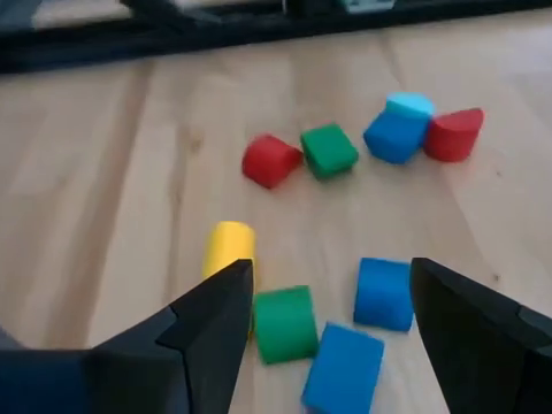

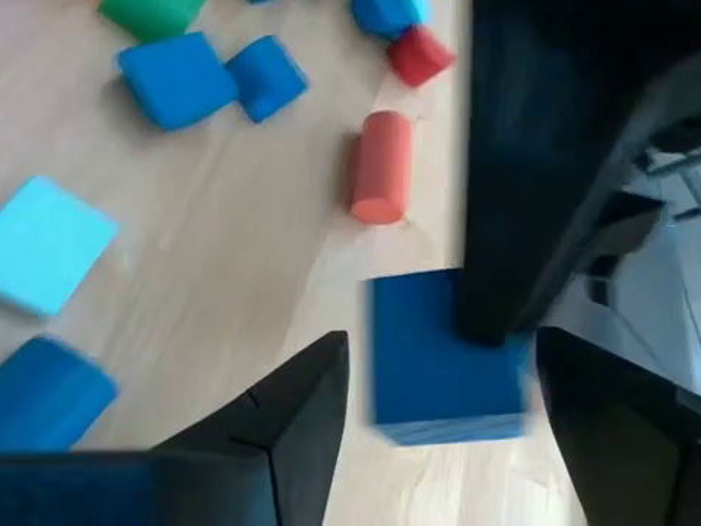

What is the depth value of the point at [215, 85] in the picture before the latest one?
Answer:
Approx. 0.363 m.
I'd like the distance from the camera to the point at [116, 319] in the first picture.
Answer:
Approx. 0.219 m.
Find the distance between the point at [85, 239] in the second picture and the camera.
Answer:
Approx. 0.163 m.
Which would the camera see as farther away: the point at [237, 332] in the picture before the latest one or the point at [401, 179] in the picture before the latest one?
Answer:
The point at [401, 179] in the picture before the latest one.
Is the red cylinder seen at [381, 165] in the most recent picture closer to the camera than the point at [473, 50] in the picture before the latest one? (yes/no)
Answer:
Yes.
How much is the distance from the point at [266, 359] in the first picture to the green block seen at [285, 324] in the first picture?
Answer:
Approx. 0.021 m.
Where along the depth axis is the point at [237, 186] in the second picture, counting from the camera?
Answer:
Approx. 0.227 m.
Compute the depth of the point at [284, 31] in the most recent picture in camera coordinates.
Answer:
Approx. 0.271 m.
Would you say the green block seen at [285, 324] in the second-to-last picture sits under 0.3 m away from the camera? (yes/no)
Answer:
Yes.
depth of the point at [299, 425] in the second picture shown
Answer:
Approx. 0.071 m.
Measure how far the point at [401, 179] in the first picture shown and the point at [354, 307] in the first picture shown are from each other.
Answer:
Approx. 0.109 m.
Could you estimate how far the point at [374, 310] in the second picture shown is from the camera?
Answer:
Approx. 0.100 m.
